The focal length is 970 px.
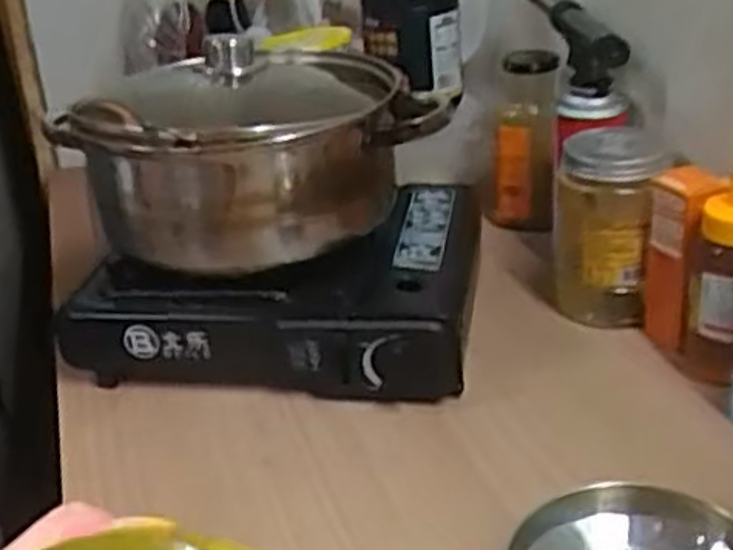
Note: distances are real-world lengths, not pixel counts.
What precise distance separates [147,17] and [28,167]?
46.0 cm

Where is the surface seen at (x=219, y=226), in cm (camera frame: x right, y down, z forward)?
(-11.0, -3.7, 72.2)

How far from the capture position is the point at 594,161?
2.634 feet

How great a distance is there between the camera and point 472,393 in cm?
77.3

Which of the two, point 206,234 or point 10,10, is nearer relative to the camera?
point 206,234

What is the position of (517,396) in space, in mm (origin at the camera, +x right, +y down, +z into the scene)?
(119, 96, 767)

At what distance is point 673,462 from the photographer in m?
0.659

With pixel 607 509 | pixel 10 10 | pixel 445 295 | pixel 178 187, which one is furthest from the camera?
pixel 10 10

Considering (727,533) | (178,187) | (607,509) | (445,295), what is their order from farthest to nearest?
(445,295) > (178,187) > (607,509) > (727,533)

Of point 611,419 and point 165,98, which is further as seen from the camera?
point 165,98

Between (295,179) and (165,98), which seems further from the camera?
(165,98)

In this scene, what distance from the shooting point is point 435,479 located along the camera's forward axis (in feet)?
2.229

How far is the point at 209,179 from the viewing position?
68.7 centimetres

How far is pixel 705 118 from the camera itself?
826 millimetres

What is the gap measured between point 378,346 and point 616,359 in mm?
209

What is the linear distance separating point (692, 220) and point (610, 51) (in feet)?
0.613

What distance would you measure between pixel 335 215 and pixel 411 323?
0.330ft

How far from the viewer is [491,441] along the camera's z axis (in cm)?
71.2

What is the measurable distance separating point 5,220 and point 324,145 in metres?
0.847

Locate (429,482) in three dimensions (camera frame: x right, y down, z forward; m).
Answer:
(0.044, 0.145, 0.678)

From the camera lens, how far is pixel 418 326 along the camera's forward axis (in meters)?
0.727

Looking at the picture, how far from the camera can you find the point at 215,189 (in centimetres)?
69.5

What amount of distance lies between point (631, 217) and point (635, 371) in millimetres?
126
